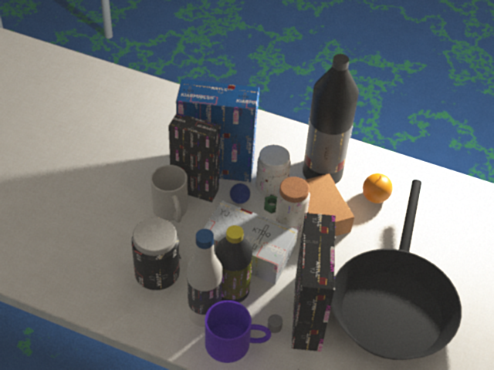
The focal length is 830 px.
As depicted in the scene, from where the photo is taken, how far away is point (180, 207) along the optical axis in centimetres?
160.0

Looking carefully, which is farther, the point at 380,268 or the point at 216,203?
the point at 216,203

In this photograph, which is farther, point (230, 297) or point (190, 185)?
point (190, 185)

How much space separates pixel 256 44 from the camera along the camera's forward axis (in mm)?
3045

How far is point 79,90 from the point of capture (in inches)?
75.20

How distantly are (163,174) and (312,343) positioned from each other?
0.458m

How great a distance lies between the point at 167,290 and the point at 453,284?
1.751 feet

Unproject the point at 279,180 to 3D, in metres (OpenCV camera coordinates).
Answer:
(0.066, -0.009, 1.676)

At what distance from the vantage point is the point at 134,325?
150.1cm

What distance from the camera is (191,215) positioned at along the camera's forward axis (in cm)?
167.7

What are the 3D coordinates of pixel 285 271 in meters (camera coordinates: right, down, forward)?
(0.074, 0.167, 1.594)

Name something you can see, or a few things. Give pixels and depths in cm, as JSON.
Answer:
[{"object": "mug", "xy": [228, 327], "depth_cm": 150.2}, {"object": "pan", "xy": [397, 298], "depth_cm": 155.8}]

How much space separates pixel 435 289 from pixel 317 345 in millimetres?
265

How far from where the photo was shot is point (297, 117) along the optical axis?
2.796 metres

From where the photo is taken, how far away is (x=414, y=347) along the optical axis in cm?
149.0

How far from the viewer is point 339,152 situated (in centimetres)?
167.1

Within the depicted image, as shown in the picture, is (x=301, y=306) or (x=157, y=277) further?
(x=157, y=277)

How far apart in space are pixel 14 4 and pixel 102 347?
1.556 m
